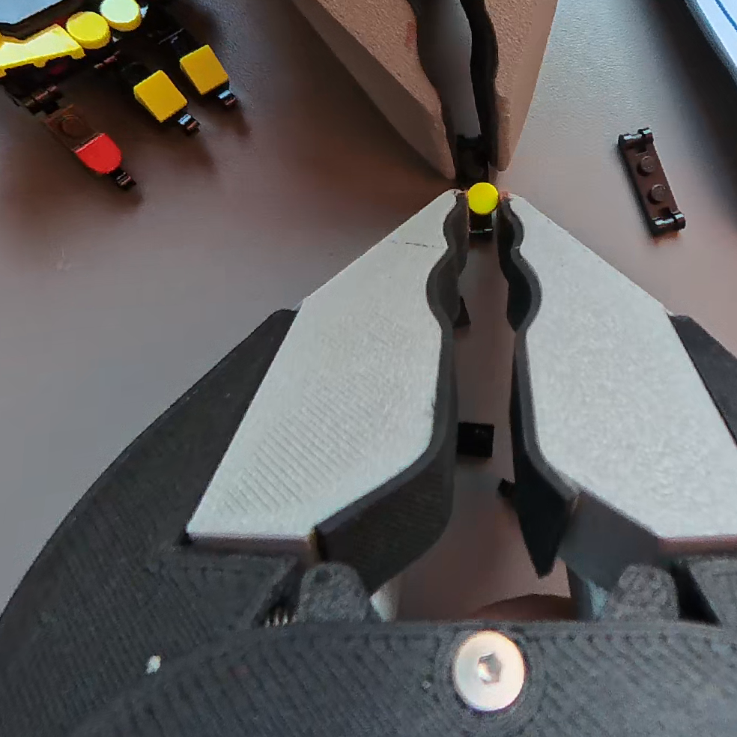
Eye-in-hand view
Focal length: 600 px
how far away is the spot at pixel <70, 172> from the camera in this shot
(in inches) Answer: 6.4 in
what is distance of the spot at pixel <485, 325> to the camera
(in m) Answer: 0.151 m
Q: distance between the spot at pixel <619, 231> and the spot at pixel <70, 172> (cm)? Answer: 14.1 cm
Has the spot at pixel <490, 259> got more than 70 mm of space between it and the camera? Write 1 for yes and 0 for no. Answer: 1
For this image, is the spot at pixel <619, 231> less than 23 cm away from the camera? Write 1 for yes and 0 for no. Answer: 1
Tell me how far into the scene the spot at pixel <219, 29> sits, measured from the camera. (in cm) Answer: 15.7 cm
